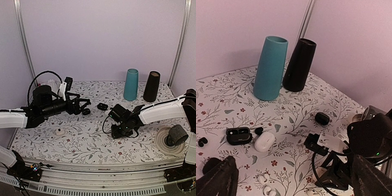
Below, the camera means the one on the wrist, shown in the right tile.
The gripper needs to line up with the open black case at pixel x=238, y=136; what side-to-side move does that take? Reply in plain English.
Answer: Approximately 13.9 cm left.
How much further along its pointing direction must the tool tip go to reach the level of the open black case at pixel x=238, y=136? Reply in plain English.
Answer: I'd say 18.8 cm.
